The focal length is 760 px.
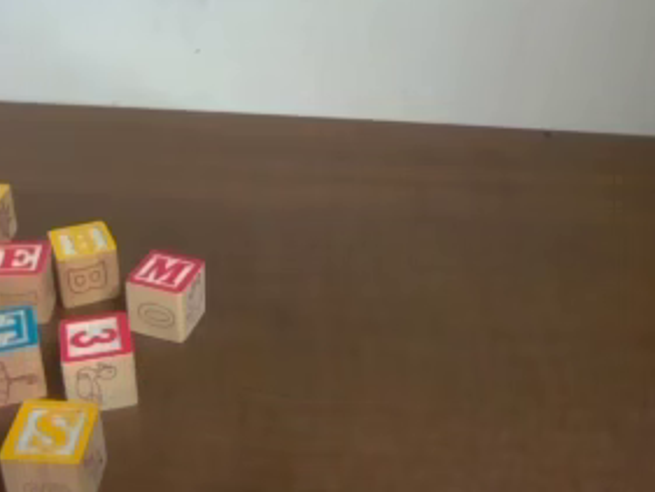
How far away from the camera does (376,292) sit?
42.5 centimetres

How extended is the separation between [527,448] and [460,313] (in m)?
0.09

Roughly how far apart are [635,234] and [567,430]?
19.7 cm

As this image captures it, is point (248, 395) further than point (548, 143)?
No

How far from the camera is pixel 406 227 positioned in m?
0.49

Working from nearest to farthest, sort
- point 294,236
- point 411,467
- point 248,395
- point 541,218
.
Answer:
point 411,467 → point 248,395 → point 294,236 → point 541,218

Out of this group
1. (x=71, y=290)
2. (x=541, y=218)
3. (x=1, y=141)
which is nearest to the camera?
(x=71, y=290)

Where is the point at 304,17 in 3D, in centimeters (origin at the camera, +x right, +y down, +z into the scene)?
(-1.8, -17.7, 57.8)

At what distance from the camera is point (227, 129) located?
23.26 inches

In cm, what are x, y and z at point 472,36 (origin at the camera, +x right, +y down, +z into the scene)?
(11.3, -16.5, 59.0)

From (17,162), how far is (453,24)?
0.34 m

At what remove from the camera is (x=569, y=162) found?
1.914 feet

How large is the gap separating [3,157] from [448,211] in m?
0.32

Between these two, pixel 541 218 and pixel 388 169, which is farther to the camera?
pixel 388 169

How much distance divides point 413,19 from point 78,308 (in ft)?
1.13

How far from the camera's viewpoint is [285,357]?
37.4 centimetres

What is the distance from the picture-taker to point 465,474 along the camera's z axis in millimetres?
323

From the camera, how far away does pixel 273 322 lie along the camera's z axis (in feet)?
1.30

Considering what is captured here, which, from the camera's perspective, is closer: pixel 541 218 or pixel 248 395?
pixel 248 395

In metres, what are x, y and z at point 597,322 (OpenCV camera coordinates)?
(0.145, 0.041, 0.418)

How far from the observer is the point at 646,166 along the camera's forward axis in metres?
0.59

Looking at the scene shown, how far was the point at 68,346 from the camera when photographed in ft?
1.06

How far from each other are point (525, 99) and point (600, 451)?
1.156ft
